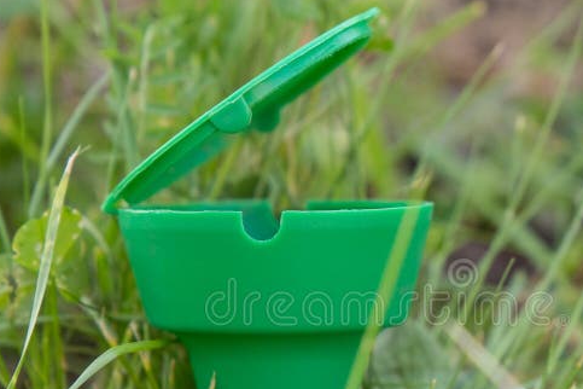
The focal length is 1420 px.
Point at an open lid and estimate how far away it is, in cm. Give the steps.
Pixel: (243, 110)
Edges: (103, 209), (375, 13)
Apparent size = sqrt((375 - 103)^2 + (209 - 13)^2) = 335 px
Physical size ≈ 8.3 cm
Distance from the camera = focal length * physical size / apparent size = 1420 * 8.3 / 335 = 35.2 cm
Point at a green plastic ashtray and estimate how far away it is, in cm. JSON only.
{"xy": [269, 285], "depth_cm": 34.6}
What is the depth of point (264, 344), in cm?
36.0
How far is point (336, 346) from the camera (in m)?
0.365
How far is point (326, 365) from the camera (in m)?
0.367
